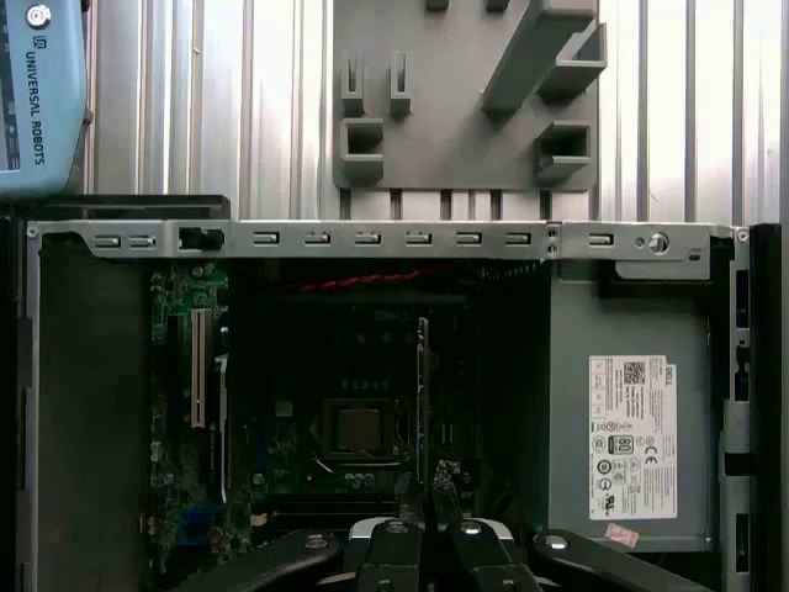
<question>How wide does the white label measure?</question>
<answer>approximately 4.3cm</answer>
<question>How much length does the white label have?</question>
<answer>approximately 7.7cm</answer>
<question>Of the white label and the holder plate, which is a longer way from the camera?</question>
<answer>the holder plate</answer>
